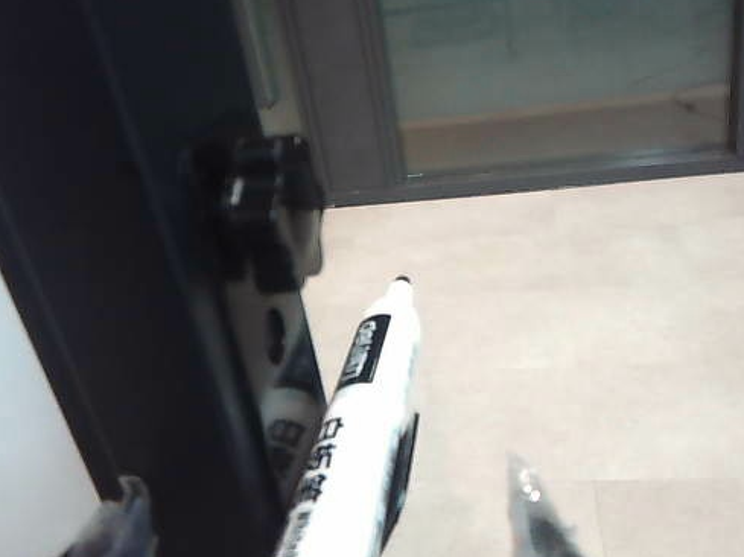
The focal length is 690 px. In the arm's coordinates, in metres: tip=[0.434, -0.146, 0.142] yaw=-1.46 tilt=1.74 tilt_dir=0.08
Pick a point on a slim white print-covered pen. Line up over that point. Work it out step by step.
Slim white print-covered pen: at (350, 480)
Where the gripper would land: (335, 538)
Error right in the picture ≈ 0.001 m
Error up in the picture ≈ 0.012 m
Picture right, in the arm's axes = (cos(yaw), sin(yaw)) = (cos(-1.46), sin(-1.46)) = (0.111, -0.994)
Picture up, in the arm's axes = (-sin(yaw), cos(yaw)) = (0.994, 0.111)
Move = error right × picture right + error up × picture up = 0.001 × (0.111, -0.994) + 0.012 × (0.994, 0.111) = (0.012, 0.000) m
Target = tip + move = (0.434, -0.146) + (0.012, 0.000) = (0.446, -0.146) m
Distance to move = √(0.012² + 0.000²) = 0.012 m
Lined up already (within 0.02 m)? 0.012 < 0.02, so yes
